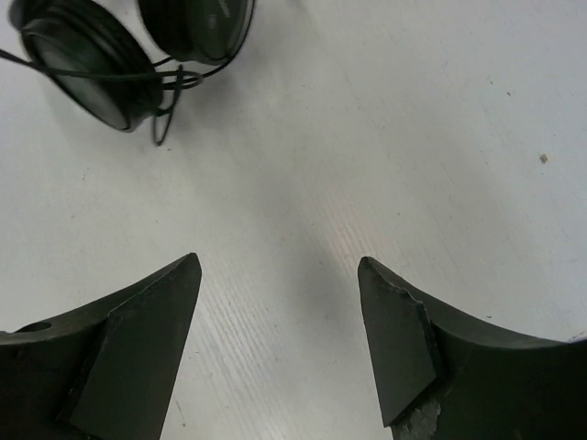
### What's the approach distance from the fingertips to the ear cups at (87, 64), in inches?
4 in or so.

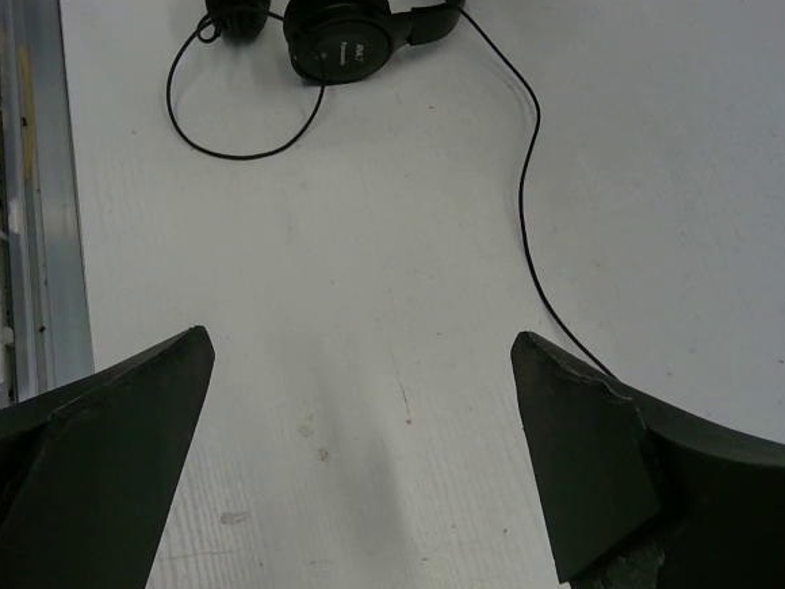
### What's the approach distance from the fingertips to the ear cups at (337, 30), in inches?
9 in or so.

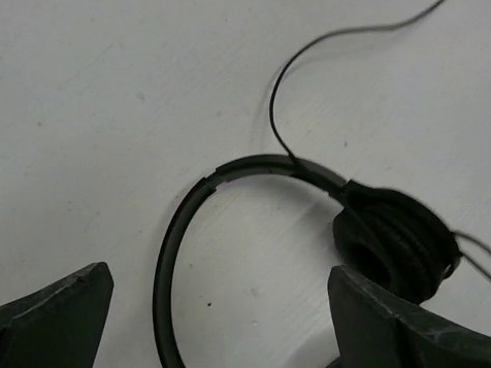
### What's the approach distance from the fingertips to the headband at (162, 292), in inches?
2 in or so.

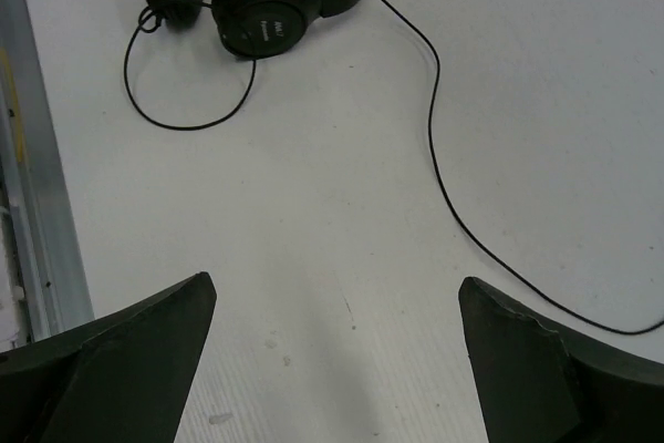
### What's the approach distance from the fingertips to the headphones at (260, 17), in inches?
9 in or so.

